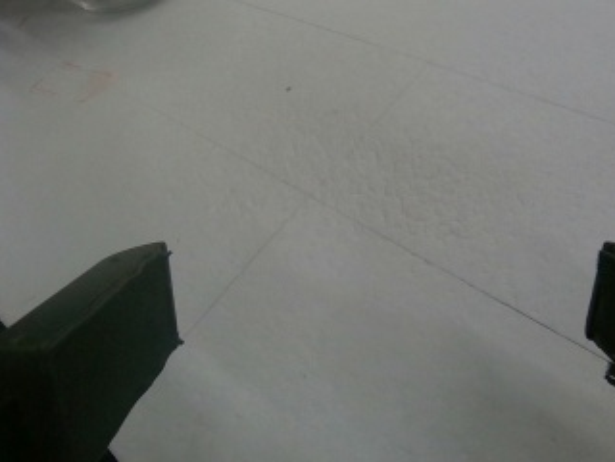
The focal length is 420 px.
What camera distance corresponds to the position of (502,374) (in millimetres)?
122

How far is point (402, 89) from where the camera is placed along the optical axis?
192 mm

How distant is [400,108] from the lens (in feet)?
0.611

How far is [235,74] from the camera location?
0.732ft

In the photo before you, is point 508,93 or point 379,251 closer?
point 379,251

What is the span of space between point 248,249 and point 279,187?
30 millimetres

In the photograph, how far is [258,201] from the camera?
176 millimetres

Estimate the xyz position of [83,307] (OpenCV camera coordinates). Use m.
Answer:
(-0.034, 0.012, 0.067)

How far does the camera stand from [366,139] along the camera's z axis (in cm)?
18.1

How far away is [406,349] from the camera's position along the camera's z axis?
0.132 meters

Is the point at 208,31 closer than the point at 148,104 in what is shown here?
No

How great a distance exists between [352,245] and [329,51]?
11.7 centimetres

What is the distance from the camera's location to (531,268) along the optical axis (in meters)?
0.136

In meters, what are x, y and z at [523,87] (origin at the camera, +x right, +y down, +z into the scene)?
(0.096, -0.064, 0.178)

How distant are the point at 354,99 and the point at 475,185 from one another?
0.072m

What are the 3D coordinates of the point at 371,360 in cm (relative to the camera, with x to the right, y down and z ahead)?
(2.1, 4.2, 13.3)

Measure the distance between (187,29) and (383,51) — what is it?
0.122 m

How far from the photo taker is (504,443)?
0.113 m

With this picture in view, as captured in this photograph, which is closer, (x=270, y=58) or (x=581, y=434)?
(x=581, y=434)

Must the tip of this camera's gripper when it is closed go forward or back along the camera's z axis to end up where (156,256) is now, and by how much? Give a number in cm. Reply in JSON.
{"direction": "back", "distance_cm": 2.7}

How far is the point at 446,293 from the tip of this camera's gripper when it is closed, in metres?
0.042

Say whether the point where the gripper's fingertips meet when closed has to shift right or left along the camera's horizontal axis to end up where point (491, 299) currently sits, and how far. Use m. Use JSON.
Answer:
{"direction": "right", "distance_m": 0.043}

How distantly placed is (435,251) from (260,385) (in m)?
0.075

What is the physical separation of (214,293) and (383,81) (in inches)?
4.90

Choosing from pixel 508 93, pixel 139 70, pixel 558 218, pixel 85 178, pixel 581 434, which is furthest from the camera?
pixel 139 70

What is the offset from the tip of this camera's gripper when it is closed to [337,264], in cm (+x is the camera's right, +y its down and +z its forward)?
(-0.7, 0.6, 4.2)

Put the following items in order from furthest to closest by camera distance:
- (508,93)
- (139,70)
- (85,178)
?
(139,70), (85,178), (508,93)
